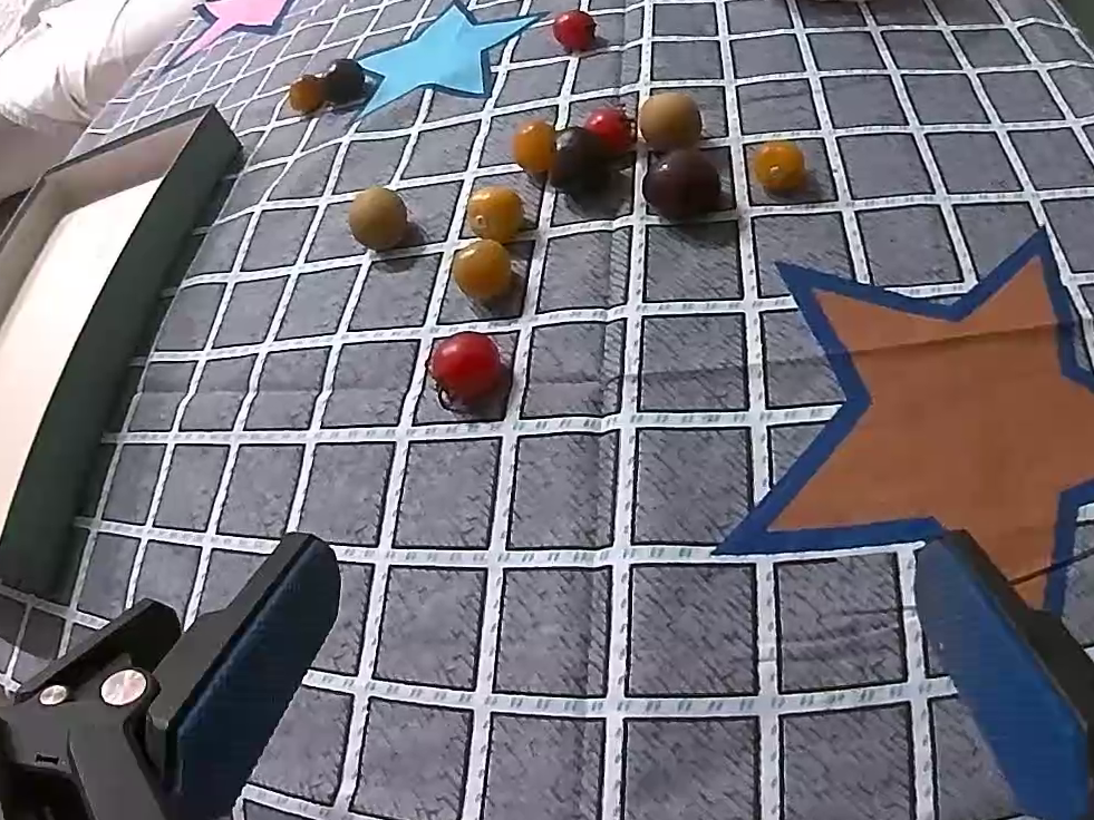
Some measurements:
Operator: To place the orange star seen at column 973, row 420 at the red cherry tomato seen at column 464, row 364, which direction across the image would it travel, left or right?
a: right
b: left
Robot: b
Operator: In terms of width, is the red cherry tomato seen at column 464, row 364 smaller than 5 cm?
a: No
b: Yes
Robot: b
